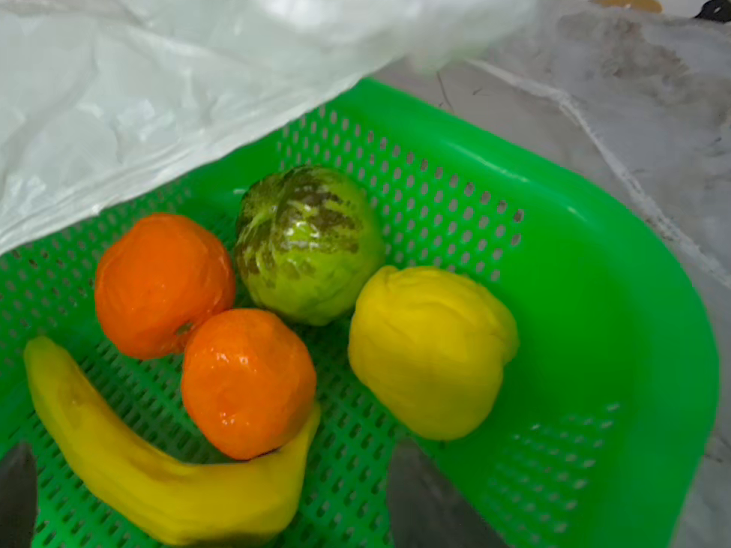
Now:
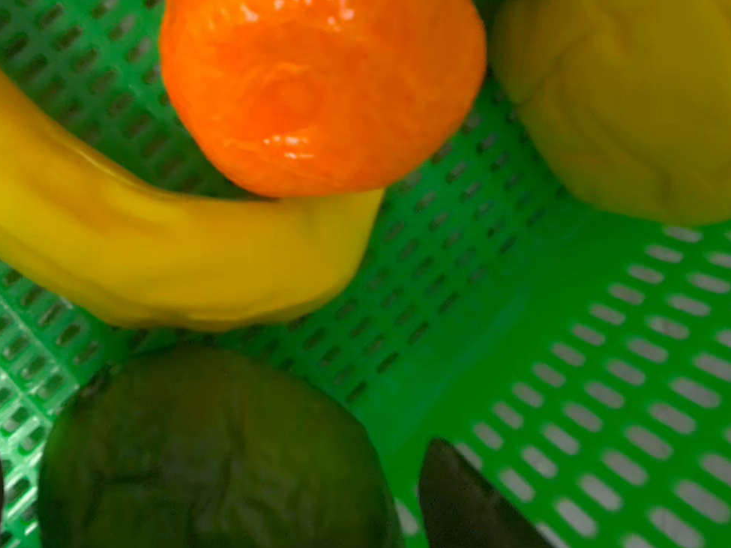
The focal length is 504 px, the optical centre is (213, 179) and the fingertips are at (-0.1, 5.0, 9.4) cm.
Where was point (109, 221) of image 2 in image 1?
[165, 477]
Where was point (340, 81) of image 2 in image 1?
[246, 386]
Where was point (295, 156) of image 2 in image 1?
[238, 426]
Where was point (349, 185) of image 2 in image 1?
[266, 435]
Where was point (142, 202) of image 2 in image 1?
[179, 467]
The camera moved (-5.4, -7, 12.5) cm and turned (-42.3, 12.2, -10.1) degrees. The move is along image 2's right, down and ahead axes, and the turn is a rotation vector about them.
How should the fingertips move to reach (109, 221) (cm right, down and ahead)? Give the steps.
Match in image 1: (165, 477)
Lens distortion: small, but non-square pixels can throw off triangulation
Depth ≈ 10.1 cm
Right of the camera = (x − centre x) × depth ÷ focal length = (109 − 213) × 10.1 ÷ 504 = -2.1 cm
Down from the camera = (y − centre y) × depth ÷ focal length = (221 − 179) × 10.1 ÷ 504 = 0.8 cm
Offset = (right, down, depth) − fingertips = (-2.1, 0.8, 10.1) − (-0.1, 5.0, 9.4) = (-2.0, -4.2, 0.7) cm
Would the fingertips close on that exact spot? no
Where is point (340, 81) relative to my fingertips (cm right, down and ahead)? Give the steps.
Match in image 1: (246, 386)
Lens distortion: small
Without the rotation = (246, 386) rotated by (42.3, -12.2, 10.1) degrees = (131, -11)
Parallax in x = 131 − 340 = -209 px
Pixels from centre = 131 − 213 = -82 px
Depth = (focal length × move right − pixels from centre × move ahead) ÷ parallax = (504 × (-5.4) − (-82) × 12.5) ÷ (-209) = (-2721.6 − (-1025)) ÷ (-209) = -1696.6 ÷ (-209) = 8.1 cm
Right of the camera = (x − centre x) × depth ÷ focal length = (340 − 213) × 8.1 ÷ 504 = 2.0 cm
Down from the camera = (y − centre y) × depth ÷ focal length = (81 − 179) × 8.1 ÷ 504 = -1.6 cm
Offset = (right, down, depth) − fingertips = (2.0, -1.6, 8.1) − (-0.1, 5.0, 9.4) = (2.1, -6.6, -1.3) cm
Would the fingertips close on that exact spot? no
